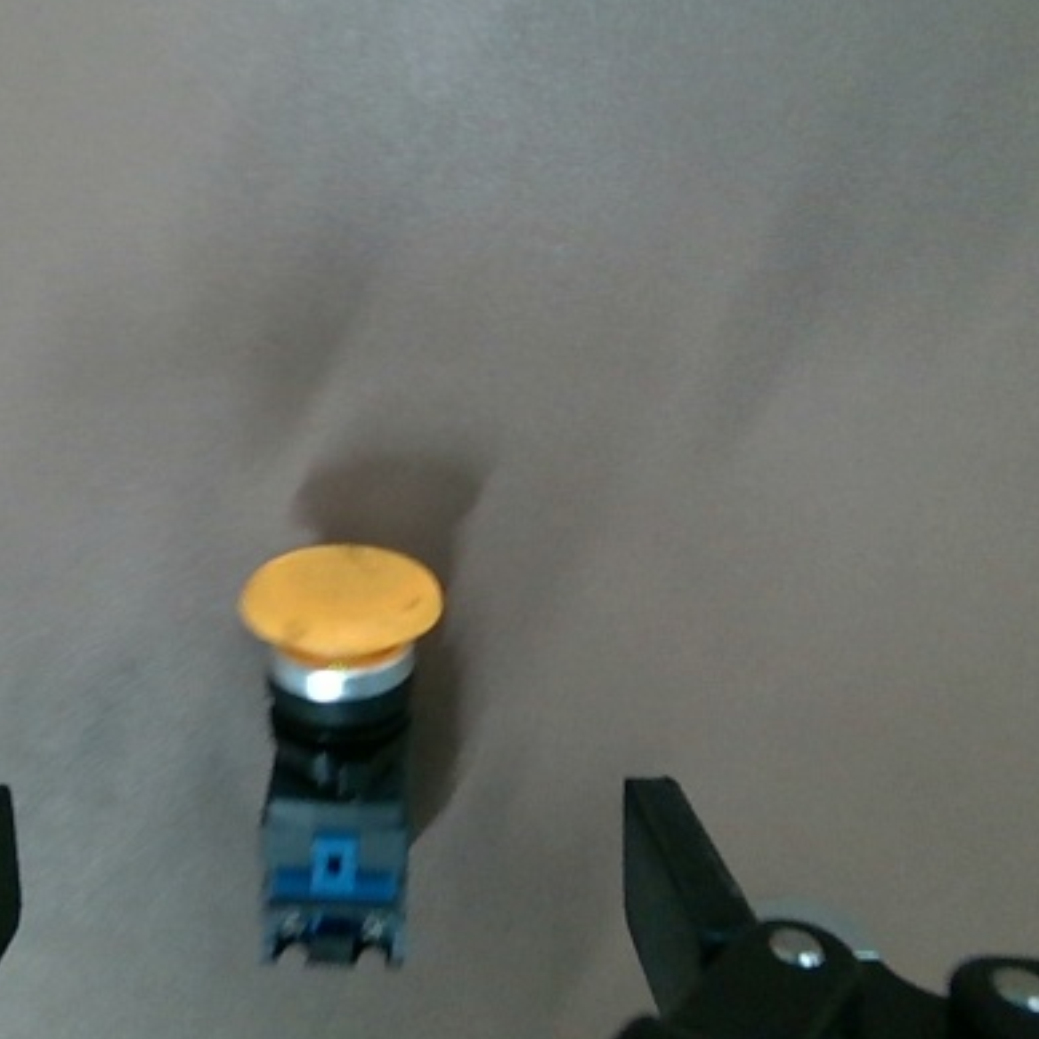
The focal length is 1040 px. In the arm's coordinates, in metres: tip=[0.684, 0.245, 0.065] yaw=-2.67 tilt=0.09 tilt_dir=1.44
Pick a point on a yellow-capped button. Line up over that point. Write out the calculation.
Yellow-capped button: at (335, 714)
Where the gripper would land: (338, 705)
Error right in the picture ~ 0.000 m
Error up in the picture ~ -0.003 m
Picture right, in the arm's axes = (cos(yaw), sin(yaw)) = (cos(-2.67), sin(-2.67)) = (-0.891, -0.454)
Picture up, in the arm's axes = (-sin(yaw), cos(yaw)) = (0.454, -0.891)
Move = error right * picture right + error up * picture up = 0.000 * (-0.891, -0.454) + (-0.003) * (0.454, -0.891) = (-0.001, 0.003) m
Target = tip + move = (0.684, 0.245) + (-0.001, 0.003) = (0.683, 0.248) m
Length of the move = sqrt((-0.001)**2 + 0.003**2) = 0.003 m
Lined up to begin with (within 0.02 m)? 0.003 < 0.02, so yes
